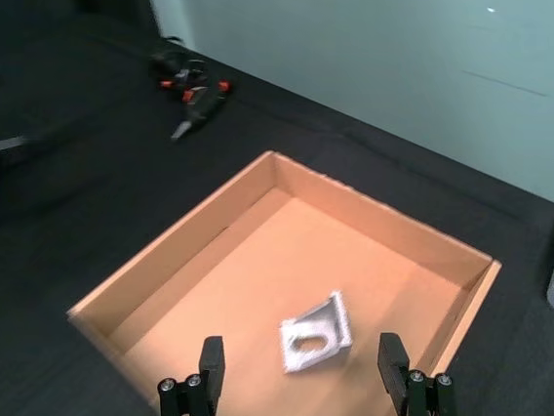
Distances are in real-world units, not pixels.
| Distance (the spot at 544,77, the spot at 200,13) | 75 centimeters |
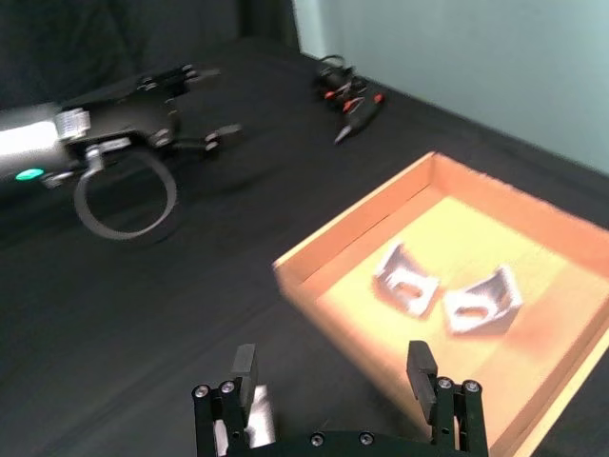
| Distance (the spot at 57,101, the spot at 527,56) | 89 centimeters |
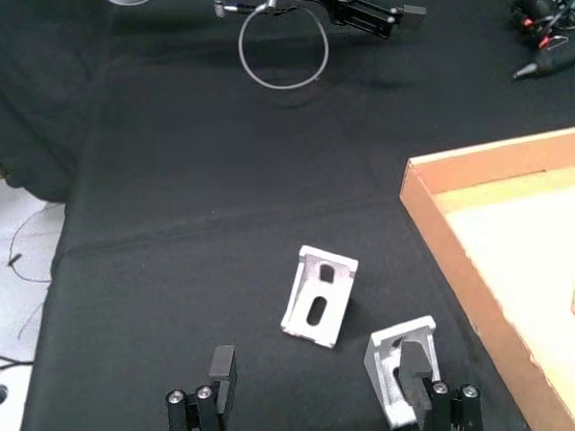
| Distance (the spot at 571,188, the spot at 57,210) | 129 centimeters |
